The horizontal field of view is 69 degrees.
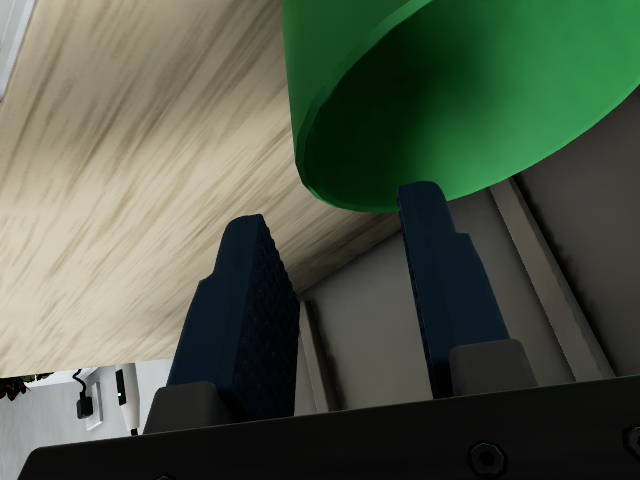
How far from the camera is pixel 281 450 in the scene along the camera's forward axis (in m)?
0.064

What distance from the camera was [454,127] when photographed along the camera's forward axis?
19.7 centimetres

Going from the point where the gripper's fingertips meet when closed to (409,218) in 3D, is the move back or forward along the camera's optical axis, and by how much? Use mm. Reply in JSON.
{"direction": "back", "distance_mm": 26}

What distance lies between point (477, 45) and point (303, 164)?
0.351 feet

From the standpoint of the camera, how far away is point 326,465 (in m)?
0.061

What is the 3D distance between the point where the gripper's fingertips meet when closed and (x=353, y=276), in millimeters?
375

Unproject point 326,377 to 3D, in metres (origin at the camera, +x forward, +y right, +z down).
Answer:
(0.507, 0.007, 0.149)

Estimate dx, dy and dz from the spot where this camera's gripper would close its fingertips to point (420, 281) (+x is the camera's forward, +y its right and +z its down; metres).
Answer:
(-0.041, 0.013, 0.005)

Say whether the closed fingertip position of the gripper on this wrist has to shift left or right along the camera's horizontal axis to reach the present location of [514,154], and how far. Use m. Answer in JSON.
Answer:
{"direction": "right", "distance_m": 0.071}

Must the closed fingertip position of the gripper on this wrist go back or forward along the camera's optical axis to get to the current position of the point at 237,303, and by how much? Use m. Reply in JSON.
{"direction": "back", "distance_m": 0.033}

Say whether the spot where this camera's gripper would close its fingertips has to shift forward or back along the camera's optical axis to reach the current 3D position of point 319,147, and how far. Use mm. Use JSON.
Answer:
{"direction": "forward", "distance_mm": 33}

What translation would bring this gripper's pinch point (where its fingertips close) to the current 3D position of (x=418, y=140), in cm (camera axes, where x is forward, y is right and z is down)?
(6.6, 3.5, -4.5)

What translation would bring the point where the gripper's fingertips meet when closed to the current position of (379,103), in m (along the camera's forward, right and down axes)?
(0.068, 0.019, -0.061)

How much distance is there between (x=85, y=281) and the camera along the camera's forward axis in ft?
1.198

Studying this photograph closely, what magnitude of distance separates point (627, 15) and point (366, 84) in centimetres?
9.3

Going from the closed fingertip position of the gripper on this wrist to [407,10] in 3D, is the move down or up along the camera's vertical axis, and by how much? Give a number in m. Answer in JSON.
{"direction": "up", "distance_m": 0.050}

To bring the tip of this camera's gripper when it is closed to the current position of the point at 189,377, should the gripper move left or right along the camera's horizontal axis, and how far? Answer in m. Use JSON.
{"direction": "left", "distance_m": 0.030}

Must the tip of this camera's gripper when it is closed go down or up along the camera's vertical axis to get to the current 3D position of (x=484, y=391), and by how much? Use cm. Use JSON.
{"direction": "down", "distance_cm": 1.9}

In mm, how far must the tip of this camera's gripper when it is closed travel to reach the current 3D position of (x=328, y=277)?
401
